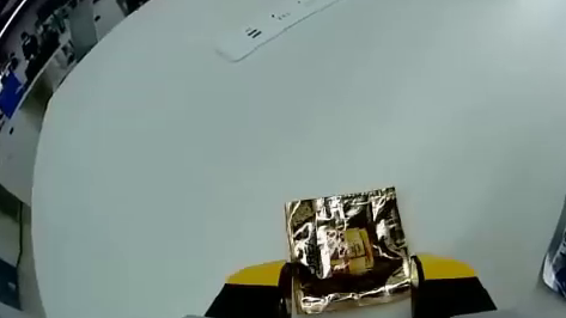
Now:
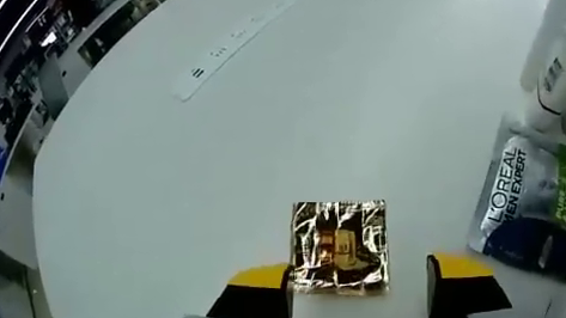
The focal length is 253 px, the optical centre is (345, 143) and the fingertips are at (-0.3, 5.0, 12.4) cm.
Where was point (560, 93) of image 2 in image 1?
out of view
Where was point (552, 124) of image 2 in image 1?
out of view
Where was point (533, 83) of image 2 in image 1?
out of view
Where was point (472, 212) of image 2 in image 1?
[547, 244]
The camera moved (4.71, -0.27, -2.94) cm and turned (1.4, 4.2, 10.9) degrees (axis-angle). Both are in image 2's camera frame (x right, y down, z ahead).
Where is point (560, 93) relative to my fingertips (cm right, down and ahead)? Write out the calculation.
Match in image 1: out of view, so can't triangulate
Depth: about 13.5 cm
Right of the camera: about 16.0 cm
Down from the camera: about -3.7 cm
Offset = (right, down, depth) - fingertips = (16.0, -3.7, 13.5) - (-0.3, 5.0, 12.4) = (16.3, -8.7, 1.1) cm
Between the fingers? no
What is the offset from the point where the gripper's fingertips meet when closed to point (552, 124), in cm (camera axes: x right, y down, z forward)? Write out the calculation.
Match in image 1: out of view, so can't triangulate
Depth: about 16.3 cm
Right of the camera: about 17.7 cm
Down from the camera: about -1.6 cm
Offset = (right, down, depth) - fingertips = (17.7, -1.6, 16.3) - (-0.3, 5.0, 12.4) = (18.0, -6.6, 3.9) cm
Between the fingers? no
